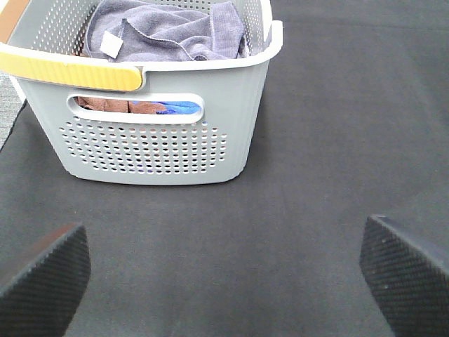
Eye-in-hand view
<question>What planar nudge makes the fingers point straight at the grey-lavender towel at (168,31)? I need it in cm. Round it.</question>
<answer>7 to the left / 6 up</answer>
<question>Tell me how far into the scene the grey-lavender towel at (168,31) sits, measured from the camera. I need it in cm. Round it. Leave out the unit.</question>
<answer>49</answer>
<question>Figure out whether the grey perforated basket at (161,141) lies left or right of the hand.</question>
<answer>left</answer>
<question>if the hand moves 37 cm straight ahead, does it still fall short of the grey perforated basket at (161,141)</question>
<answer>No.</answer>
